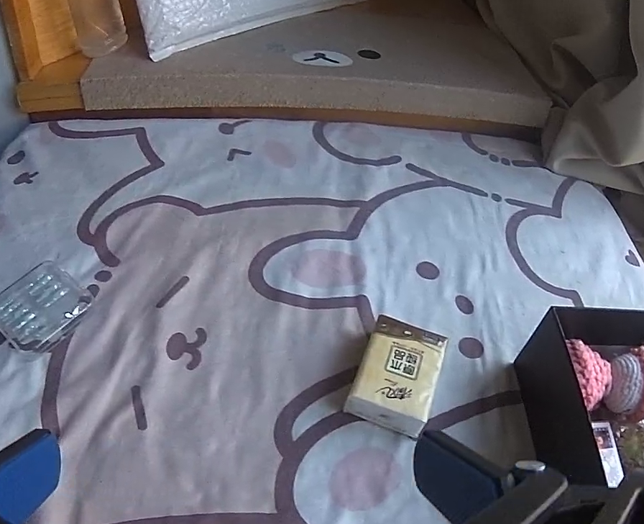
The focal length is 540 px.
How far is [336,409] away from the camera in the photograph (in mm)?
360

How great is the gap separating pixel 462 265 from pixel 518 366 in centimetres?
11.3

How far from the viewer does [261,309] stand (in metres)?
0.412

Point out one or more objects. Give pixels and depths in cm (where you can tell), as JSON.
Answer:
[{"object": "clear plastic case", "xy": [37, 306]}, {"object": "bed", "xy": [238, 217], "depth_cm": 48.5}, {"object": "black box", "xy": [542, 360], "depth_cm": 36.3}, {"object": "beige tissue pack", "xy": [397, 386], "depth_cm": 34.7}]

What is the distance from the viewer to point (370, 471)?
0.330m

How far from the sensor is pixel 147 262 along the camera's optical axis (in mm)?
433

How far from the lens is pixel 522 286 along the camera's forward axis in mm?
465

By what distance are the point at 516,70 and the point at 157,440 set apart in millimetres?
614

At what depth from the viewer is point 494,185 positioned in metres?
0.573

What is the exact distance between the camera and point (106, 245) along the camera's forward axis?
443 millimetres

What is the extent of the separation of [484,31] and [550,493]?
78.9 cm

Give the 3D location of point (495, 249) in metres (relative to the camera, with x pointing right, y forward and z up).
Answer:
(0.166, 0.496, 0.014)

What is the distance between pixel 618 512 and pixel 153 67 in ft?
1.978

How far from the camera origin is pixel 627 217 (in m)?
0.649

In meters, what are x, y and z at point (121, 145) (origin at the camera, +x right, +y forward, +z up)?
(-0.214, 0.550, 0.131)

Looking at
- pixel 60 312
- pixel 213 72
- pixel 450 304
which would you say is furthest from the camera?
pixel 213 72

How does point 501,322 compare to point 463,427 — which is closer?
point 463,427

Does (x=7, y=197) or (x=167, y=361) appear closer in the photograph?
(x=167, y=361)
